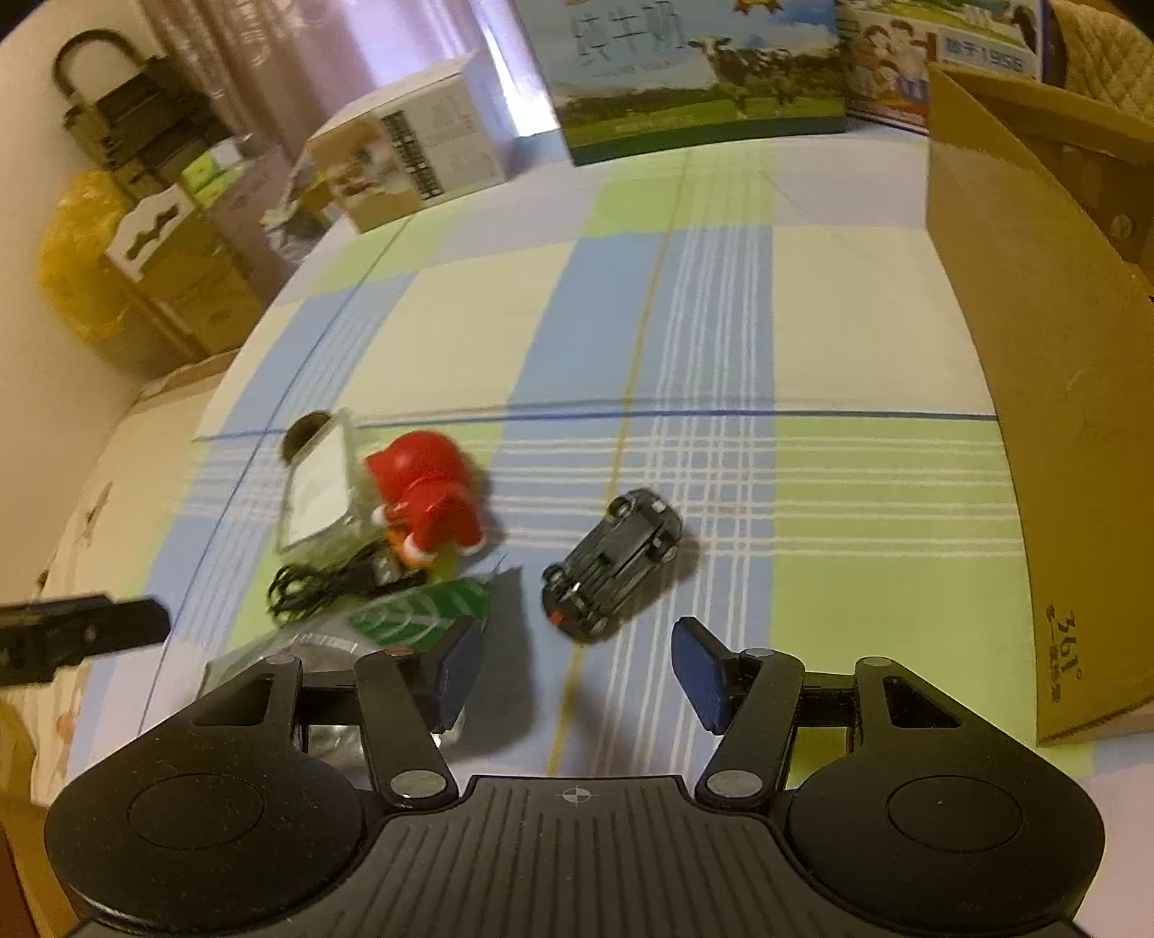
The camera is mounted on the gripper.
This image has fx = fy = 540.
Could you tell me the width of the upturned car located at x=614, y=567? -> 3.0 centimeters
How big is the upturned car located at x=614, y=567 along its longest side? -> 6.7 centimeters
